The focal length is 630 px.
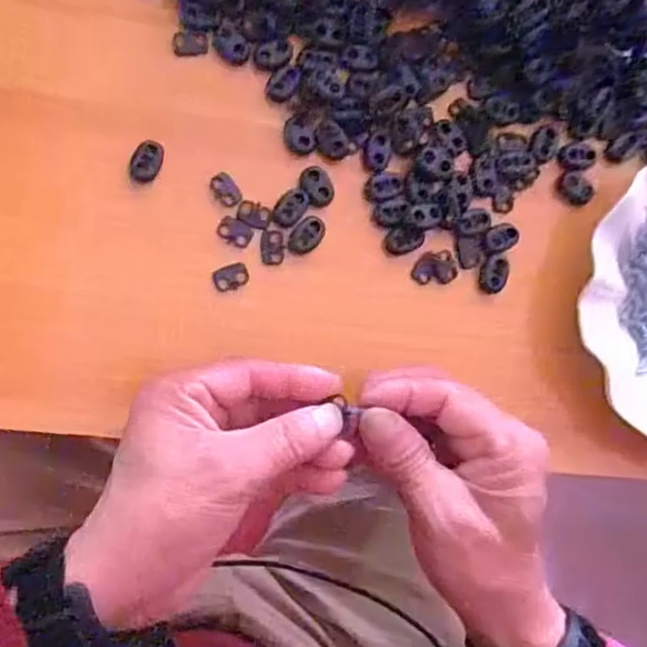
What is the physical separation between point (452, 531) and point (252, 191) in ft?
0.64

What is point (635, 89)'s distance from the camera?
393mm

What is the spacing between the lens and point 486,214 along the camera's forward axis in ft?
1.21

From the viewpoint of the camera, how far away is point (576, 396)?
0.36 meters

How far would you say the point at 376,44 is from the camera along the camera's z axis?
1.174 ft

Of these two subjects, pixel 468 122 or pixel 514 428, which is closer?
pixel 514 428

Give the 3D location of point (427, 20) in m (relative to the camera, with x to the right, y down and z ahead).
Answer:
(0.054, -0.162, 0.360)

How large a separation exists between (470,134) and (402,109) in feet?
0.14

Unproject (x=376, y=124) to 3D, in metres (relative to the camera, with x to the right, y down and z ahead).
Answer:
(0.027, -0.108, 0.359)

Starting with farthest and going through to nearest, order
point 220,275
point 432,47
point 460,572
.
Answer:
point 432,47
point 220,275
point 460,572

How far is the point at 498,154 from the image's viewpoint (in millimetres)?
379

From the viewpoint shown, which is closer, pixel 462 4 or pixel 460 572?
pixel 460 572

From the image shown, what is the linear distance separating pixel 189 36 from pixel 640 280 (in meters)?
0.28

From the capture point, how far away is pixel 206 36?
13.40 inches

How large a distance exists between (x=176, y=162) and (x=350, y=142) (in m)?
0.10

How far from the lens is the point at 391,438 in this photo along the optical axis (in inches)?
11.32

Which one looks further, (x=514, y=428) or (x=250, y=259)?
(x=250, y=259)

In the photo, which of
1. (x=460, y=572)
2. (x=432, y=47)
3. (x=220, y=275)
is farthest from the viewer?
(x=432, y=47)

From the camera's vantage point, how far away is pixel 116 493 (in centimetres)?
24.6

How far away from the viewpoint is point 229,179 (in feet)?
1.10

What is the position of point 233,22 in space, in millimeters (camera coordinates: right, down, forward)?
(-49, -159, 341)

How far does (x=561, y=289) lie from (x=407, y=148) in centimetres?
11.3

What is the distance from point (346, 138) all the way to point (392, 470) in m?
0.18
